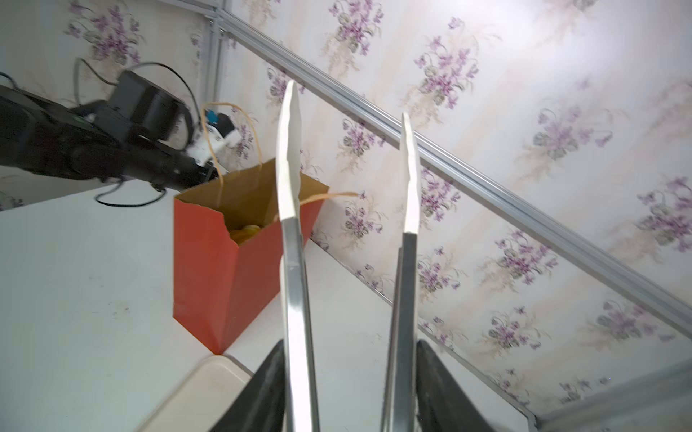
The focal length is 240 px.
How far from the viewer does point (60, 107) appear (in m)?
0.247

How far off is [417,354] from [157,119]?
0.408m

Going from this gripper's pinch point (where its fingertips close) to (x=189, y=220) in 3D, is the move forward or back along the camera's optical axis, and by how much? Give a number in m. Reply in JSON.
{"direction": "forward", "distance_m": 0.199}

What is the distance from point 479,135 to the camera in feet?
1.595

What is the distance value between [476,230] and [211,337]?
57.0 cm

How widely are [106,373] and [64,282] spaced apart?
17.3 cm

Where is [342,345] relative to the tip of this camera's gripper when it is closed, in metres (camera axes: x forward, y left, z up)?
(0.441, 0.013, -0.220)

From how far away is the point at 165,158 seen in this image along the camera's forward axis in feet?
1.154

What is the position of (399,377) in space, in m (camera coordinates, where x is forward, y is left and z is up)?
(0.075, -0.016, -0.047)

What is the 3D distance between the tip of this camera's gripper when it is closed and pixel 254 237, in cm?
24.5

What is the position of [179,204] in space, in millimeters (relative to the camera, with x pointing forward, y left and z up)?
(286, 199, 11)

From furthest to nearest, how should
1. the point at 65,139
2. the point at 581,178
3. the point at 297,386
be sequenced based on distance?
the point at 581,178 → the point at 65,139 → the point at 297,386

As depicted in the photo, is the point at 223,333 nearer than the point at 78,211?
Yes

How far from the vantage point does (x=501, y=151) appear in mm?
478

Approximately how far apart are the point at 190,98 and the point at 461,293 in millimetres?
889

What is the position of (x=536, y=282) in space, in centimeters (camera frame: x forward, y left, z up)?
(54.0, -42.1, -14.0)

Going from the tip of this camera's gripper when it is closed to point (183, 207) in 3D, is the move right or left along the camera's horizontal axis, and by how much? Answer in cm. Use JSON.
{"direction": "left", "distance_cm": 19.5}

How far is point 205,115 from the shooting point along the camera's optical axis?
1.325 feet

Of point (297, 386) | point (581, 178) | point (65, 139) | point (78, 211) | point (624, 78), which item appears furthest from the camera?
point (78, 211)

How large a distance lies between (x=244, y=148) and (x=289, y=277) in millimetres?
769

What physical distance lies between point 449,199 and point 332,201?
312mm

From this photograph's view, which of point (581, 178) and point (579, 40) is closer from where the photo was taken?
point (579, 40)

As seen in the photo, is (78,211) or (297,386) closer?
(297,386)

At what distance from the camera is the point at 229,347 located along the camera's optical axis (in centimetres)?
44.1

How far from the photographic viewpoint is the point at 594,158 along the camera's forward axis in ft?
1.389

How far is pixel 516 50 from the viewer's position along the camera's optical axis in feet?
1.385

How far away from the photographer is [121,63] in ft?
1.666
